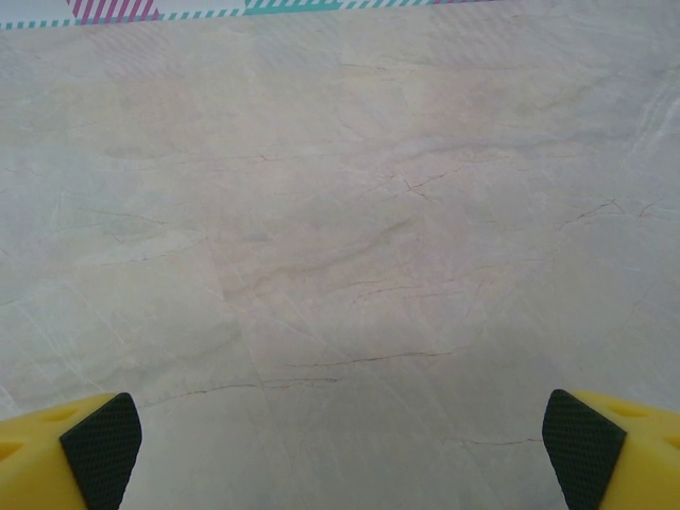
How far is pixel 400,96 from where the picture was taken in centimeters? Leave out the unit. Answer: 27.2
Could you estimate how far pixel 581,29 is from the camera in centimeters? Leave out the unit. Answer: 30.7
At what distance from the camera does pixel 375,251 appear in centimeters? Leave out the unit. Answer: 20.1
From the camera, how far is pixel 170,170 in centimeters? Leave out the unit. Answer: 24.5
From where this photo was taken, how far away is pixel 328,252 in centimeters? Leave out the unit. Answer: 20.2
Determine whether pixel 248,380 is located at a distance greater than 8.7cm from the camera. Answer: yes
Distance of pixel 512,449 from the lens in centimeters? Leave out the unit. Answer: 14.4
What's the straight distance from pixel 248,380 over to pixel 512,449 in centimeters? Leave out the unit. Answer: 10.1
